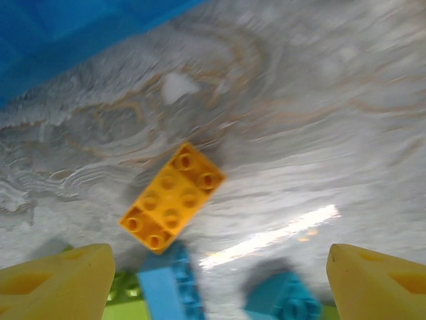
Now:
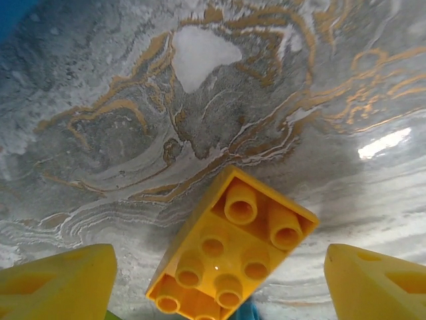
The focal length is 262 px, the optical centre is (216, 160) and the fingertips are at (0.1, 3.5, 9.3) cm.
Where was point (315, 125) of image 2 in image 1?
[233, 132]
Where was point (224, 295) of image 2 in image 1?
[169, 223]
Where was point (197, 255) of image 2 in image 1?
[156, 193]
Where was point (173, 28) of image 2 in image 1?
[166, 71]
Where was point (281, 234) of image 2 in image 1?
[205, 181]
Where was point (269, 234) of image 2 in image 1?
[199, 181]
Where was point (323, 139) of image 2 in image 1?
[236, 140]
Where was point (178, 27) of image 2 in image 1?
[168, 71]
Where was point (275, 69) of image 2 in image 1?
[214, 100]
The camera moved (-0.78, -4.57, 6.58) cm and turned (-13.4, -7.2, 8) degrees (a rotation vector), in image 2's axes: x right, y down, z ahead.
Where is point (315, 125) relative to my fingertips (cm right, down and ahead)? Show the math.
Match in image 1: (233, 132)
Lens distortion: small
Without the rotation = (233, 132) rotated by (13.4, 7.2, -8) degrees = (260, 62)
Disparity in y = 62 - 125 = -63 px
Pixels from centre = 62 - 160 = -98 px
Depth = (focal length * move down - pixels from centre * move ahead) / disparity = (262 * (-4.57) - (-98) * 6.58) / (-63) = (-1197.34 - (-644.84)) / (-63) = -552.5 / (-63) = 8.8 cm
Right of the camera = (x - centre x) * depth / focal length = (315 - 216) * 8.8 / 262 = 3.3 cm
Down from the camera = (y - centre y) * depth / focal length = (125 - 160) * 8.8 / 262 = -1.2 cm
Offset = (right, down, depth) - fingertips = (3.3, -1.2, 8.8) - (0.1, 3.5, 9.3) = (3.2, -4.7, -0.5) cm
If I closed now, would that point be between the fingertips? no
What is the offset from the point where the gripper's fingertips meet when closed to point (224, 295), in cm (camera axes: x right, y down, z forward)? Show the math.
Match in image 1: (169, 223)
Lens distortion: small
Without the rotation = (169, 223) rotated by (13.4, 7.2, -8) degrees = (208, 164)
Disparity in y = 164 - 295 = -131 px
Pixels from centre = 164 - 160 = 4 px
Depth = (focal length * move down - pixels from centre * move ahead) / disparity = (262 * (-4.57) - 4 * 6.58) / (-131) = (-1197.34 - 26.32) / (-131) = -1223.66 / (-131) = 9.3 cm
Right of the camera = (x - centre x) * depth / focal length = (224 - 216) * 9.3 / 262 = 0.3 cm
Down from the camera = (y - centre y) * depth / focal length = (295 - 160) * 9.3 / 262 = 4.8 cm
Offset = (right, down, depth) - fingertips = (0.3, 4.8, 9.3) - (0.1, 3.5, 9.3) = (0.2, 1.3, 0.0) cm
If I closed now, would that point be between the fingertips? maybe
